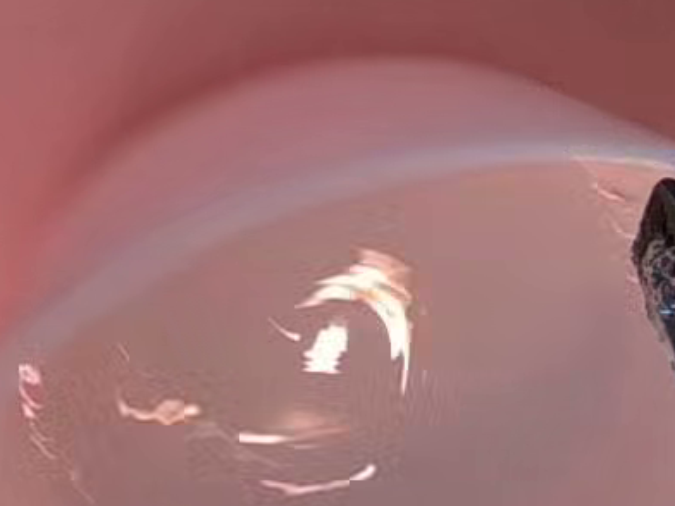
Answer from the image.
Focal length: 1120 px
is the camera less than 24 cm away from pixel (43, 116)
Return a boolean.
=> True
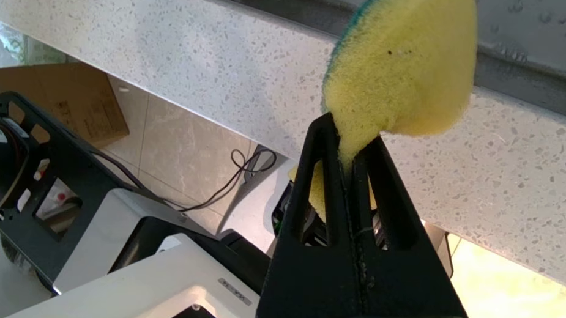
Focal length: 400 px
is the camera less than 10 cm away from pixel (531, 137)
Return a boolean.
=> False
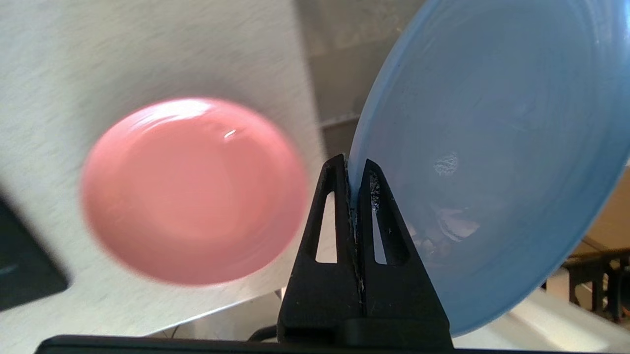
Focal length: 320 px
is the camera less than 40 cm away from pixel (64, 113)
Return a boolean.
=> True
